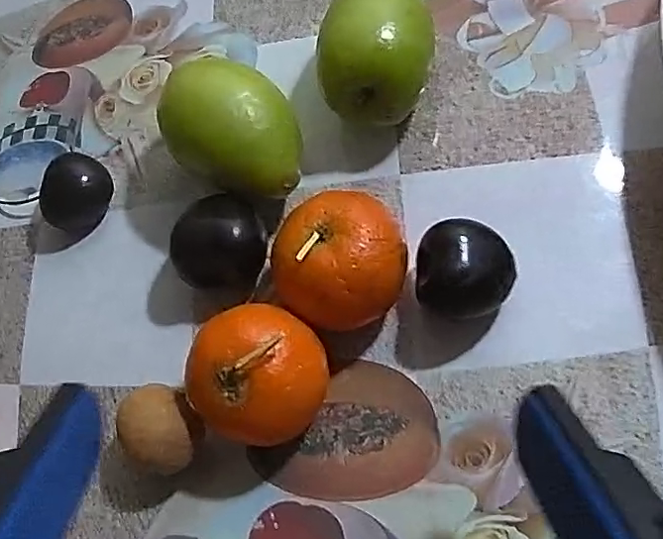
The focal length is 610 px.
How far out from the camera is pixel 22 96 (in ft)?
0.762

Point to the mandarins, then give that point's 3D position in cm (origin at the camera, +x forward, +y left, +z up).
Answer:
[258,373], at (14.1, 1.7, -2.4)

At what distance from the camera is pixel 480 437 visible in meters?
0.155

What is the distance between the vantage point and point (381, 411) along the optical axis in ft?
0.533

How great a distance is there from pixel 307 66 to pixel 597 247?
114 millimetres

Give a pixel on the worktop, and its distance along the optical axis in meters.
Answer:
(504, 182), 0.176 meters

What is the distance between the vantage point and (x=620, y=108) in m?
0.175

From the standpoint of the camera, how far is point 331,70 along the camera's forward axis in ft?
0.552

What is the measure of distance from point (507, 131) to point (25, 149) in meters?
0.184

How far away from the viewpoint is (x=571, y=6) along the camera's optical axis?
0.190 m

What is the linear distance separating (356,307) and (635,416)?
0.082m

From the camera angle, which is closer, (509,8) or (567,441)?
(567,441)

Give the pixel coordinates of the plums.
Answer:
(464, 269)

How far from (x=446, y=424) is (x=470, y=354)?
20mm

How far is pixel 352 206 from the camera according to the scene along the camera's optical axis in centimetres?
15.5

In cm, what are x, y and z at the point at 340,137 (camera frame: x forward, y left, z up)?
(19.2, -0.3, 4.2)

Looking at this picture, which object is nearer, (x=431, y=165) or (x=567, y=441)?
(x=567, y=441)

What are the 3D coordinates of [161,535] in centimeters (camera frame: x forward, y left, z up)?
(16.1, 4.9, -7.8)

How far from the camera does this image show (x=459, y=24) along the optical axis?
19.7 centimetres

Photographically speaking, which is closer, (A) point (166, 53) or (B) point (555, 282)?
(B) point (555, 282)
